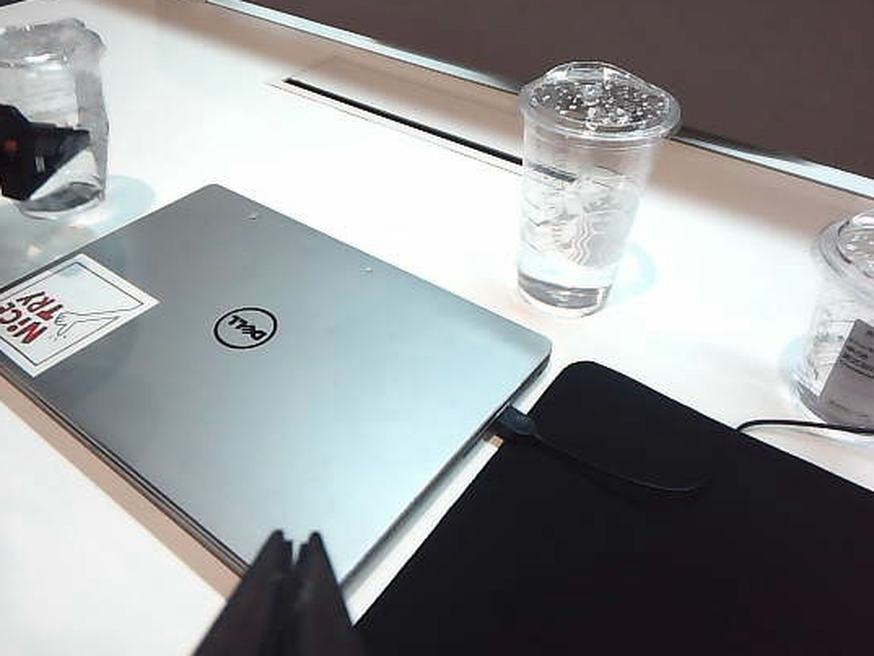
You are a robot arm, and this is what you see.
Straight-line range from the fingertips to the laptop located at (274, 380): 34.6 centimeters.
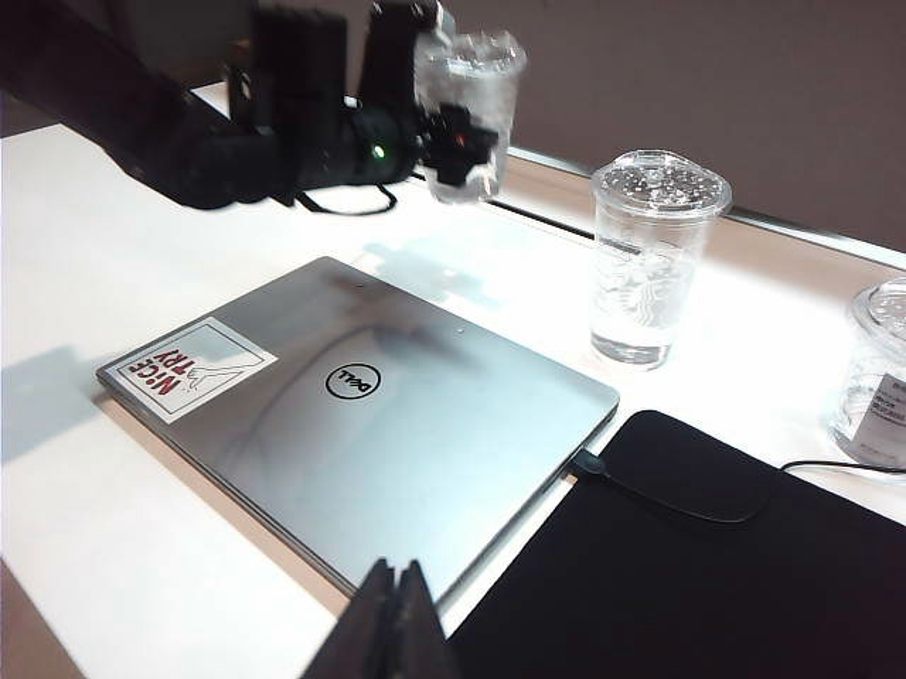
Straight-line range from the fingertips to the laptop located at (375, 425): 34.7 centimeters.
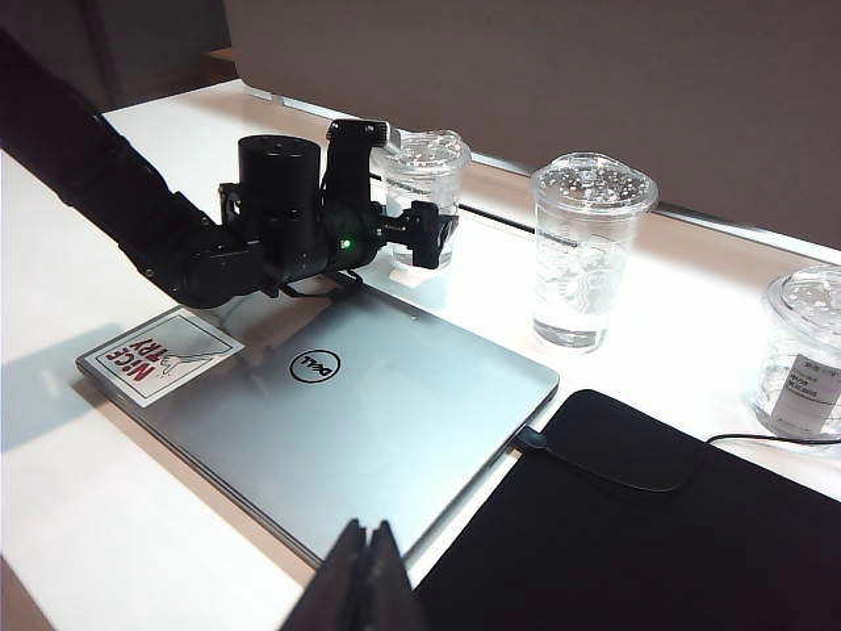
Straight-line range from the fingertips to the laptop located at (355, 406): 35.0 centimeters.
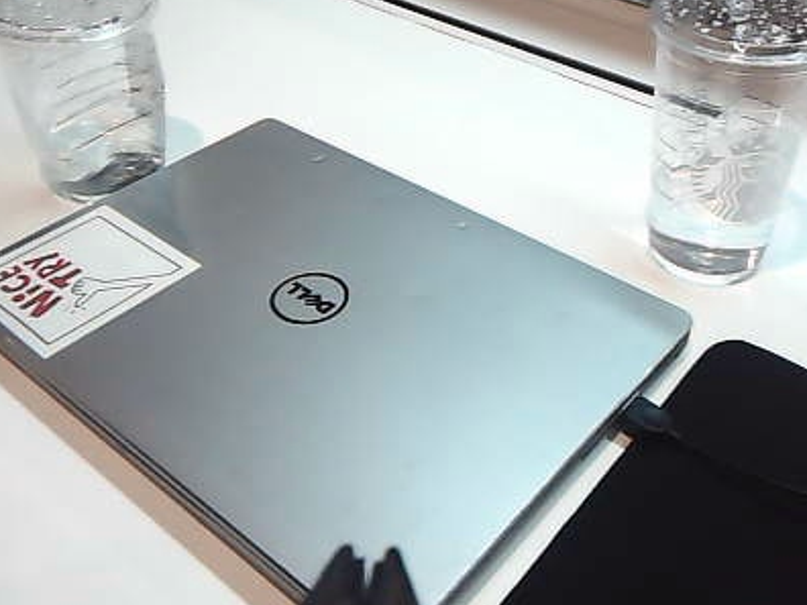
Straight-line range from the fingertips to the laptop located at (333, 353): 35.3 centimeters.
